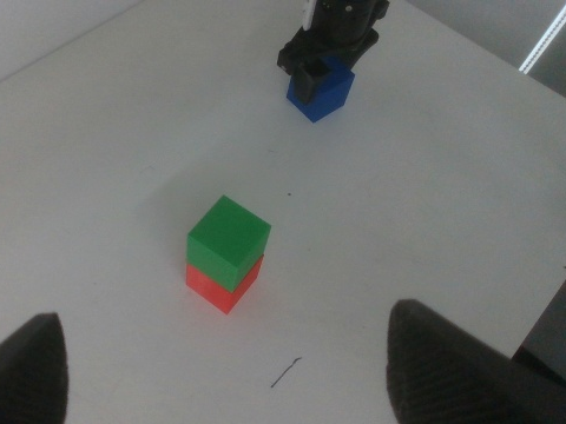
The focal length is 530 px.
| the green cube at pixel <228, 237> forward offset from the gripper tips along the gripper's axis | 29.0 centimeters |
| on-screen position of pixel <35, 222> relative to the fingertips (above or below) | above |
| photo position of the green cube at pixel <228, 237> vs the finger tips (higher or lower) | higher |
